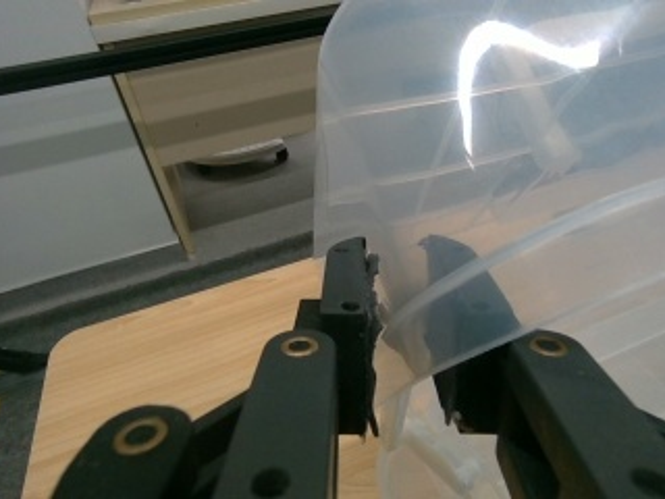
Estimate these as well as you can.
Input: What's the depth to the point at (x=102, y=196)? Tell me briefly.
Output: In this image, the depth of the point at (x=102, y=196) is roughly 1.31 metres.
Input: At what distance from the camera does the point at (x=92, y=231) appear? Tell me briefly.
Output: The point at (x=92, y=231) sits 1.36 metres from the camera.
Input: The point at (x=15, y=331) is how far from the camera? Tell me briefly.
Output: Relative to the camera, the point at (x=15, y=331) sits at a depth of 1.33 metres.
